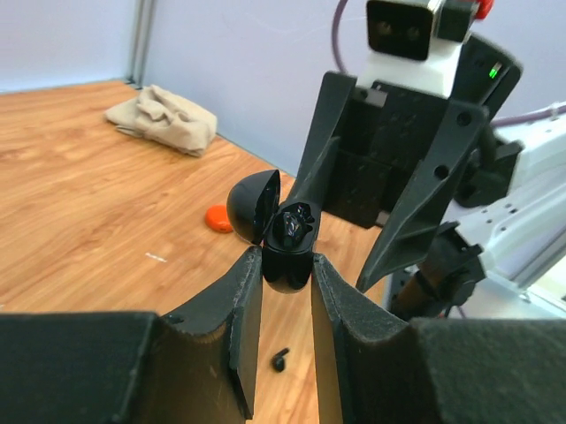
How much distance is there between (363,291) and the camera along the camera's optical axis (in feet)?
0.581

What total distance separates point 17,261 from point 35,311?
6.7 cm

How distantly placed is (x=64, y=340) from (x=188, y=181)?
57.3cm

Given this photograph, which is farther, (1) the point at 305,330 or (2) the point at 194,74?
(2) the point at 194,74

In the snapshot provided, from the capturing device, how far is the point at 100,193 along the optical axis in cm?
47.6

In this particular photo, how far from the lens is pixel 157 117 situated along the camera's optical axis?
0.604m

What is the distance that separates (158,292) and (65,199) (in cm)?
18.8

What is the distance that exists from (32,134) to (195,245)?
314 millimetres

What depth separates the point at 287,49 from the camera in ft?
2.369

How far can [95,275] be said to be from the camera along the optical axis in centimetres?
37.5

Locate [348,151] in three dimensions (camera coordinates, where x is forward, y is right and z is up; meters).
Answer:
(0.245, 0.043, 0.045)

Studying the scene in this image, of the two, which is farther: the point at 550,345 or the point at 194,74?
the point at 194,74

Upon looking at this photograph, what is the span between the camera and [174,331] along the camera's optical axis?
4.1cm

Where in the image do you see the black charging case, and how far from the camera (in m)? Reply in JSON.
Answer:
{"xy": [285, 266], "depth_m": 0.131}

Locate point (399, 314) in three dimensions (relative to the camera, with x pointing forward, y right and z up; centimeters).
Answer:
(50.3, 16.2, -14.5)

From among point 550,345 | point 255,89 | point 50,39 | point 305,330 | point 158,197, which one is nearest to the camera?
point 550,345

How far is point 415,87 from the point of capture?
0.221 metres

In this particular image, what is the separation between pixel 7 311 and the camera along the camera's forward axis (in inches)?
12.23
